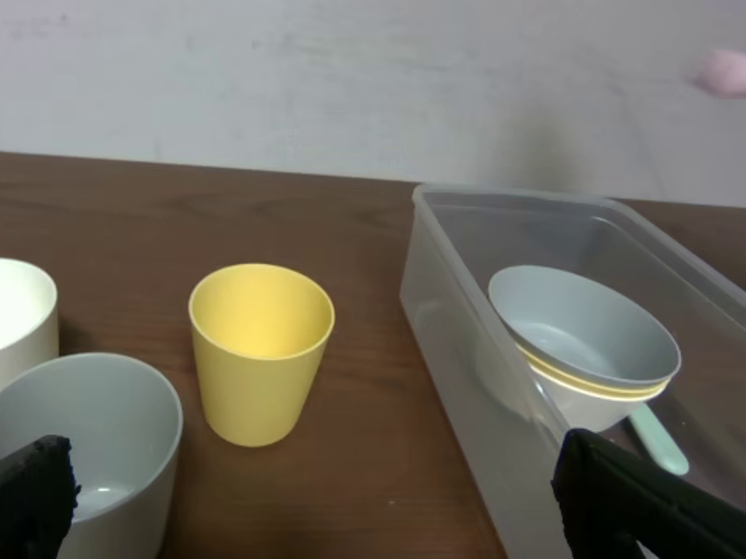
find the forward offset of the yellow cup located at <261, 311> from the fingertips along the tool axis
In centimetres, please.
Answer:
~19 cm
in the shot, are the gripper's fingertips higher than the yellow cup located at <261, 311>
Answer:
no
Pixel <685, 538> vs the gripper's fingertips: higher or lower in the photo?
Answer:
lower
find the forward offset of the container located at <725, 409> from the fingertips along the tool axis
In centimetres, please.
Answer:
~17 cm
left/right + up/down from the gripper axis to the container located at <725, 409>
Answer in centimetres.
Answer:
right: 26 cm / down: 14 cm
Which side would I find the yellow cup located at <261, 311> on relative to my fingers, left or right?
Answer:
left
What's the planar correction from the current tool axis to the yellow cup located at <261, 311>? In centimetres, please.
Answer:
left: 3 cm / down: 8 cm
